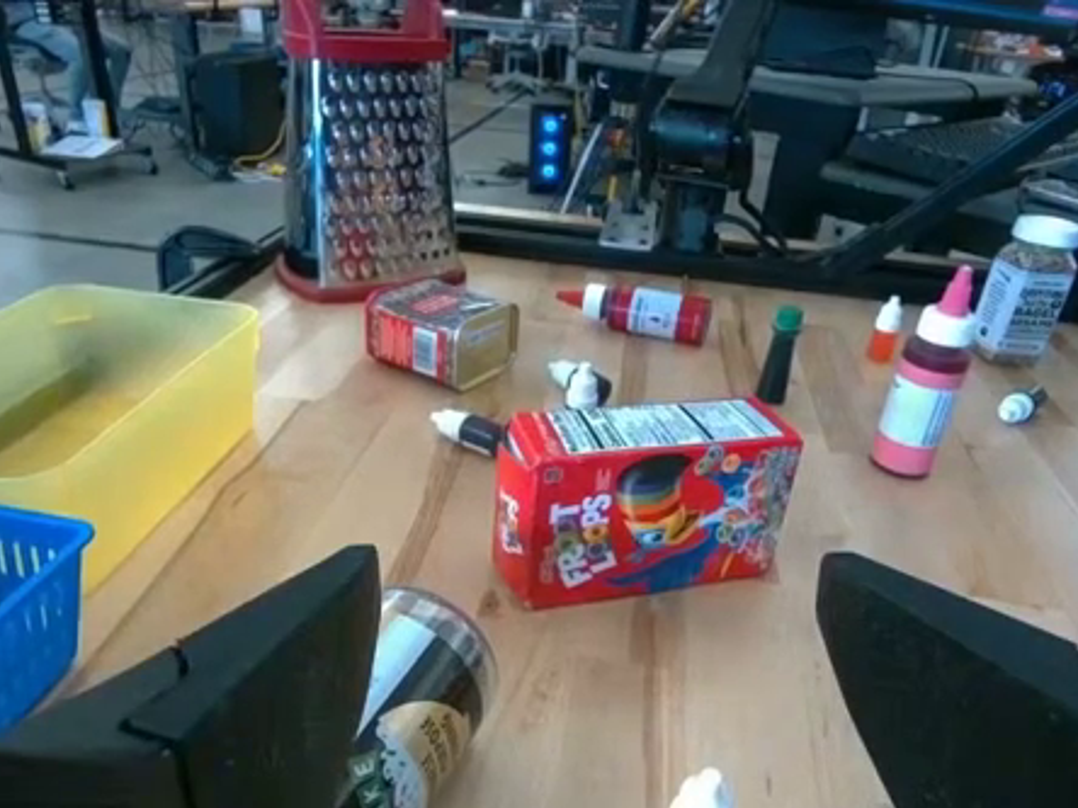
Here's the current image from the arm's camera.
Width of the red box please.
2.9 in

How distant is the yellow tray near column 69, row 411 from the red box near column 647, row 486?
11.5 in

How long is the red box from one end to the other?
4.6 in

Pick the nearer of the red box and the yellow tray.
the red box

